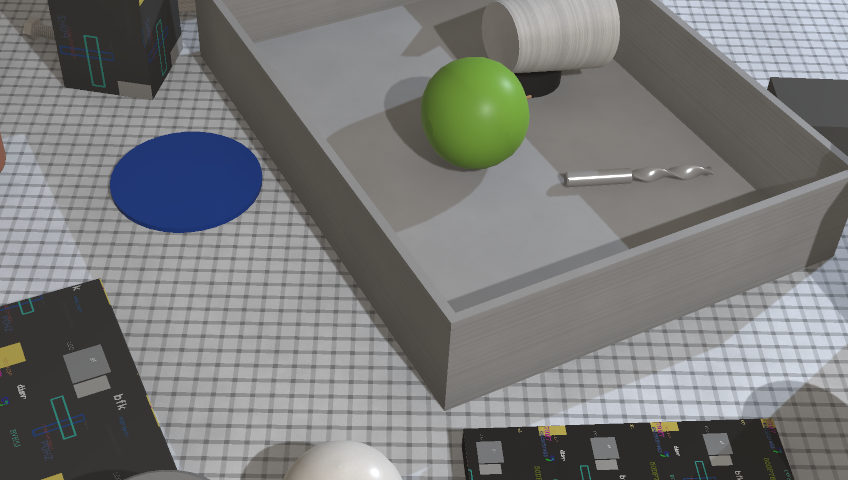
Is the coaster at pixel (186, 182) nearer the camera than the point at (305, 474) is?
a: Yes
b: No
b
Could you estimate how much farther the cup at pixel (551, 34) is from the camera than the point at (691, 239)?
a: 91 millimetres
b: 151 millimetres
c: 54 millimetres
b
Tell me the distance between the camera and the point at (261, 137).
a: 292 millimetres
b: 884 millimetres
c: 1539 millimetres
d: 508 millimetres
b
depth from camera for the bolt at pixel (37, 29)
a: 968 millimetres
b: 2102 millimetres
c: 4567 millimetres
a
From the viewpoint of this shot, is the point at (163, 468) under 900 millimetres away?
a: Yes
b: No
a
How far into the scene is the point at (118, 467), counting from the camera?
a: 922 millimetres
b: 1366 millimetres
c: 623 millimetres
d: 2023 millimetres
c
